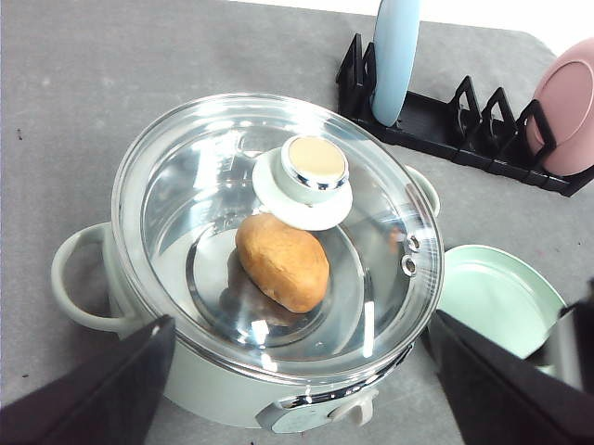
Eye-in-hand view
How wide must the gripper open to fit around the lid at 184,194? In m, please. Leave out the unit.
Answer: 0.24
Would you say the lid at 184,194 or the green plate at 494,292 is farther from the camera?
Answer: green plate
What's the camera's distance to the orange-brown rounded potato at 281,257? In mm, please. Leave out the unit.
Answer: 334
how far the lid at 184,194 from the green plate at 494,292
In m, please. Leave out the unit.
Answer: 0.39
